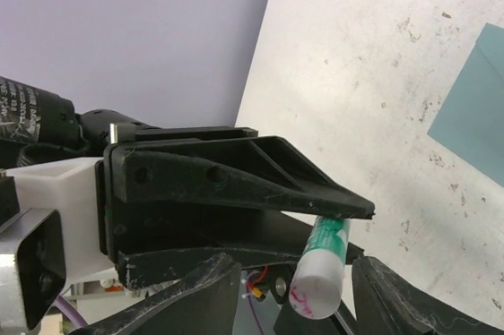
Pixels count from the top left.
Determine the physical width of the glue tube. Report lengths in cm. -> 1.9
